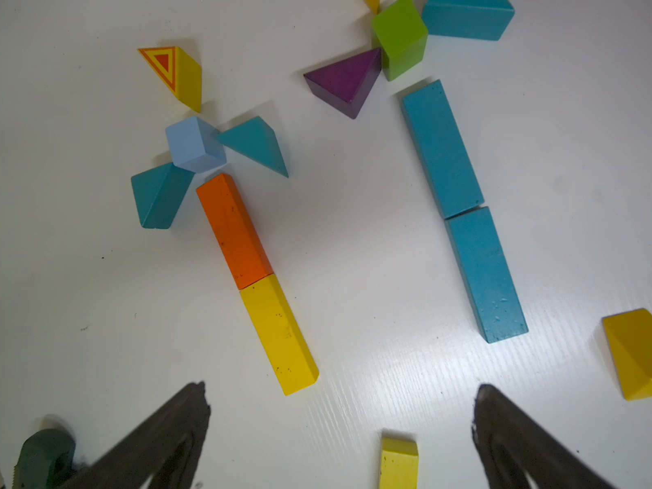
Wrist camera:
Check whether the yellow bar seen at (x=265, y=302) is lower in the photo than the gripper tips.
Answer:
No.
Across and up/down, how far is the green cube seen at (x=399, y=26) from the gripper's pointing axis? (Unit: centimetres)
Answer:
Move the gripper 4.0 centimetres right and 12.8 centimetres up.
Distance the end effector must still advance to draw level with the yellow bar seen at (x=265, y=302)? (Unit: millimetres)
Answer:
Still 118 millimetres.
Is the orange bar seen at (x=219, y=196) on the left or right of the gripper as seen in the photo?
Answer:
Left, I think.
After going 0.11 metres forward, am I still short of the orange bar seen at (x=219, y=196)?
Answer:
Yes.
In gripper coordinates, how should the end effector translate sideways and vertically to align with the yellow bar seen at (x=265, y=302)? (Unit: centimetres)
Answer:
Aligning the claw with the yellow bar seen at (x=265, y=302) in the gripper frame takes 6.1 centimetres left and 5.4 centimetres down.
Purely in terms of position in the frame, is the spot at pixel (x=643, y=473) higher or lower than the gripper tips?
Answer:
The spot at pixel (x=643, y=473) is lower in the frame.
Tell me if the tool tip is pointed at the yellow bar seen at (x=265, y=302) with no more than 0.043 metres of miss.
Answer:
No.
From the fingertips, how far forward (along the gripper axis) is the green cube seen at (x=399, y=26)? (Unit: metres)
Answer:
0.165 metres from the fingertips.
